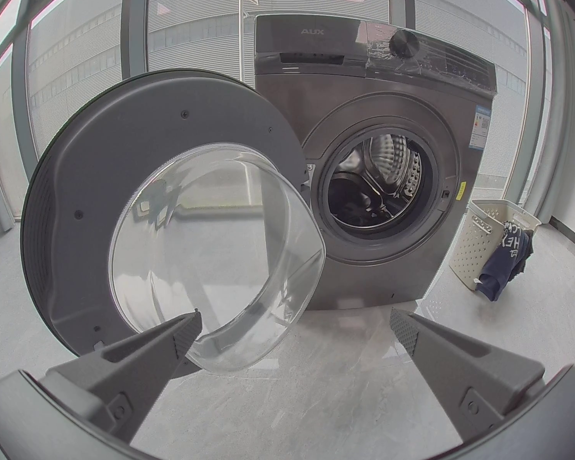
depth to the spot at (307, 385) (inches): 20
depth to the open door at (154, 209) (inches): 7
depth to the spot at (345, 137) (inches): 15
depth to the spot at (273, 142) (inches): 11
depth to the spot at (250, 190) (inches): 10
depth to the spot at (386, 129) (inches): 14
